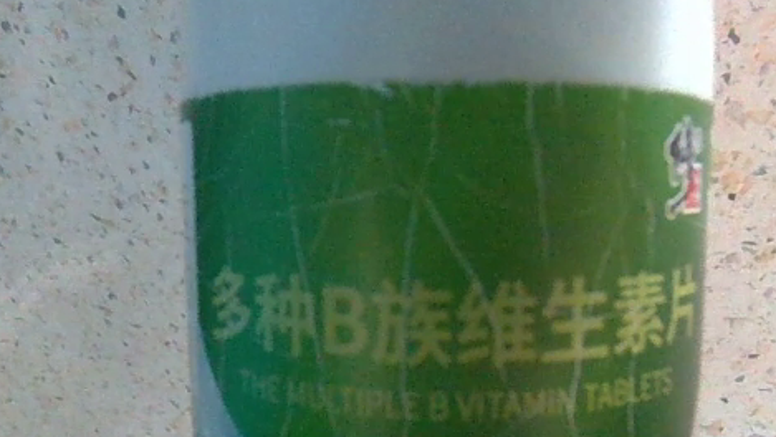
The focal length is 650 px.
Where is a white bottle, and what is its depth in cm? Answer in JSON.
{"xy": [452, 252], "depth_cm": 4.6}
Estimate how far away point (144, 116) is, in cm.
17.6
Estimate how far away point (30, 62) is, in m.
0.18
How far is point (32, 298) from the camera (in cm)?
24.2
